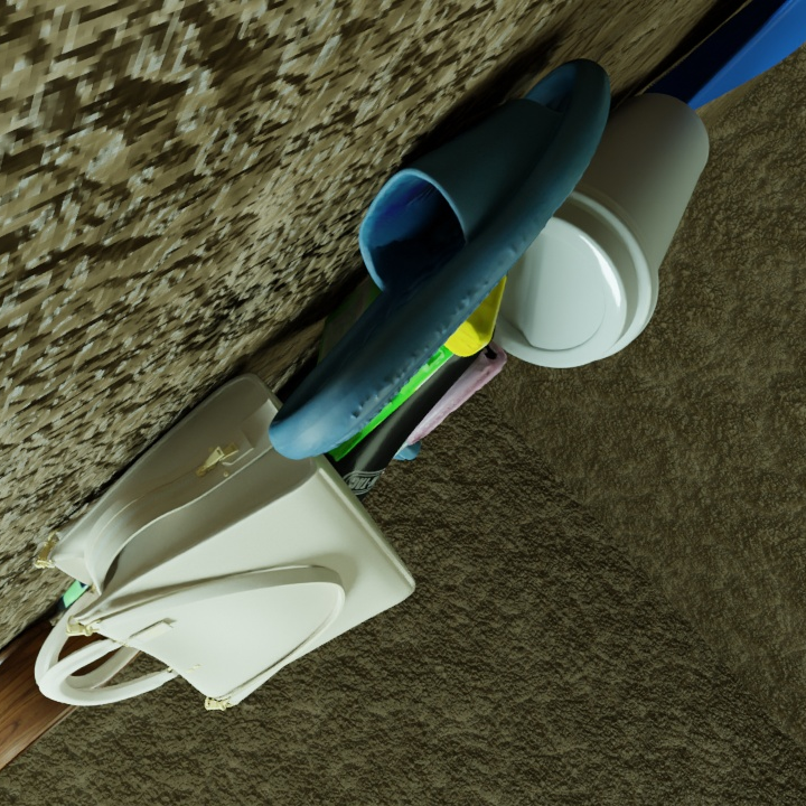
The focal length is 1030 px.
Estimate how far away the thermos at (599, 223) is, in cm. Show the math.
Edge pixels: (692, 108), (527, 363)
Real size across the view ≈ 20.9 cm
Size in pixels = √((692 − 527)² + (363 − 108)²) = 304 px
Depth = focal length × real size / size in pixels = 1030 × 20.9 / 304 = 70.8 cm
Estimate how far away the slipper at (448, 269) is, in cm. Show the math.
Edge pixels: (594, 63), (270, 443)
Real size across the view ≈ 21.0 cm
Size in pixels = √((594 − 270)² + (443 − 63)²) = 499 px
Depth = focal length × real size / size in pixels = 1030 × 21.0 / 499 = 43.3 cm
